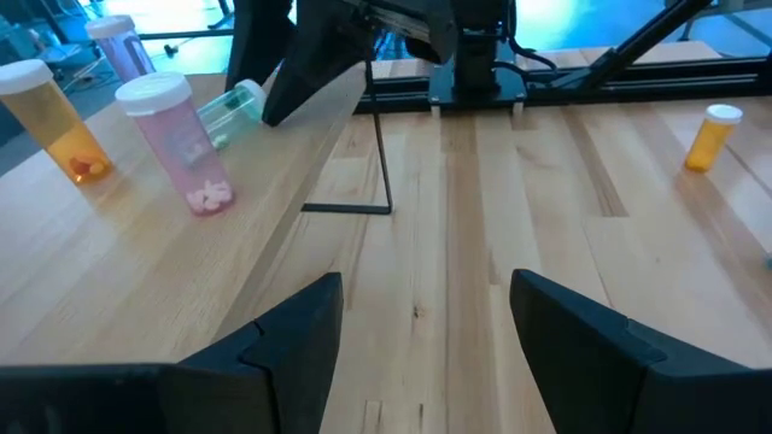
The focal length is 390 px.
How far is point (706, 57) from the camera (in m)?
0.56
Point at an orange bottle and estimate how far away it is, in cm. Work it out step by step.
Pixel: (712, 136)
Endpoints: (699, 171), (727, 105)
Span in the image = sqrt((727 - 699)^2 + (171 - 105)^2) = 72 px
Real span ≈ 6.5 cm
Depth = focal length * real span / span in the image = 390 * 6.5 / 72 = 35.2 cm
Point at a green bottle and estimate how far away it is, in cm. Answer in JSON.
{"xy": [235, 107], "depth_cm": 23.0}
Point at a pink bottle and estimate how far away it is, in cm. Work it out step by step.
Pixel: (181, 144)
Endpoints: (157, 157), (203, 126)
Span in the image = sqrt((203 - 157)^2 + (157 - 126)^2) = 55 px
Real span ≈ 2.3 cm
Depth = focal length * real span / span in the image = 390 * 2.3 / 55 = 16.3 cm
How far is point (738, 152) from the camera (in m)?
0.41
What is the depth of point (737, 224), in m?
0.34
